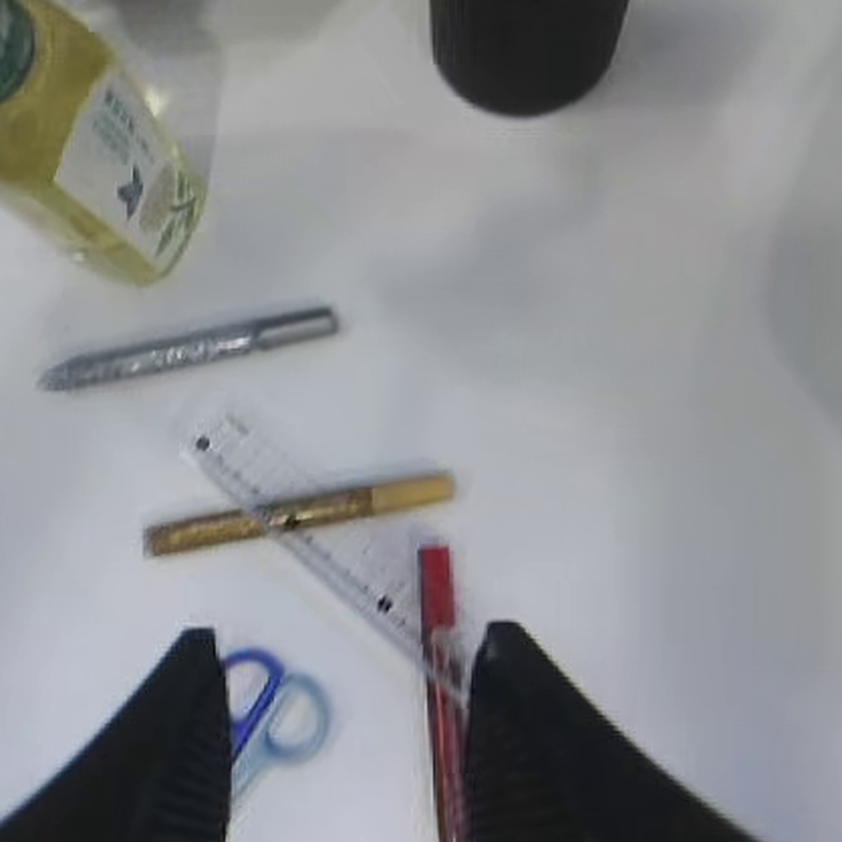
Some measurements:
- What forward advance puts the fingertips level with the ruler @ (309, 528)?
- ~0.261 m
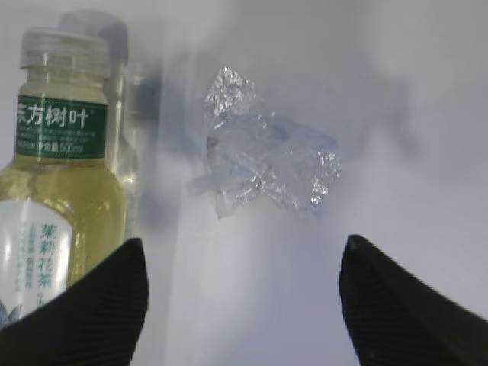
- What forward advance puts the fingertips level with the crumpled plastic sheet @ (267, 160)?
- ~0.096 m
